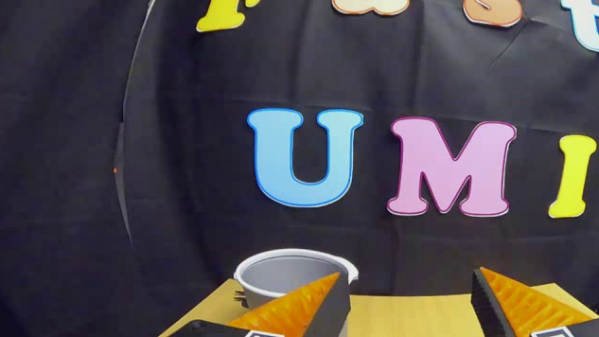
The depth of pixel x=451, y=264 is 20.7 in.
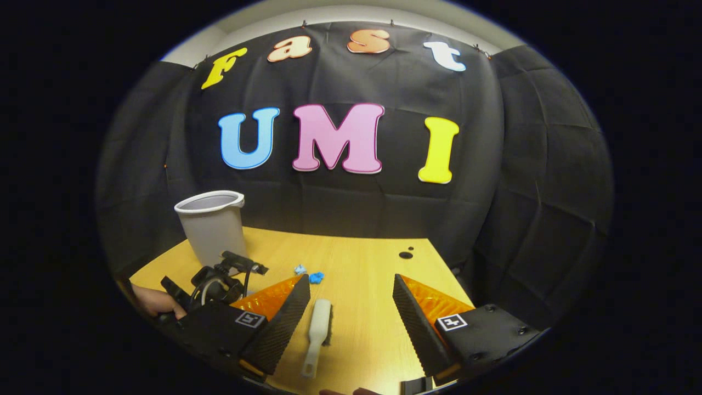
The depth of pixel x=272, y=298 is 3.7 in.
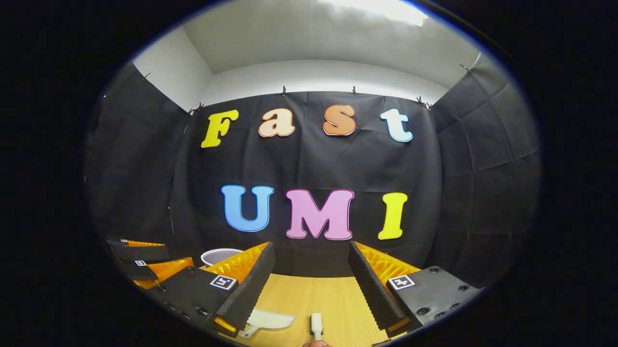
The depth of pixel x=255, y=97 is 22.7 in.
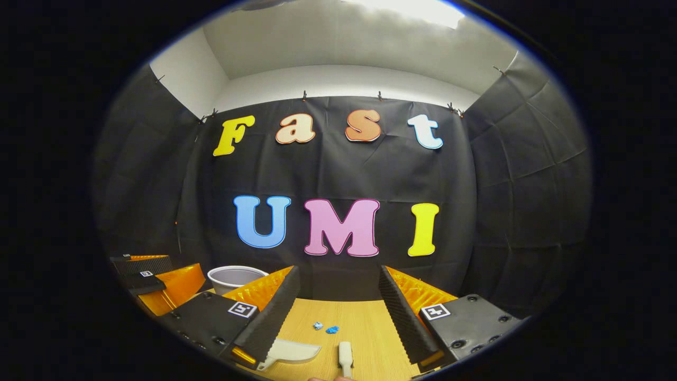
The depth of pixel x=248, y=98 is 50.3 in.
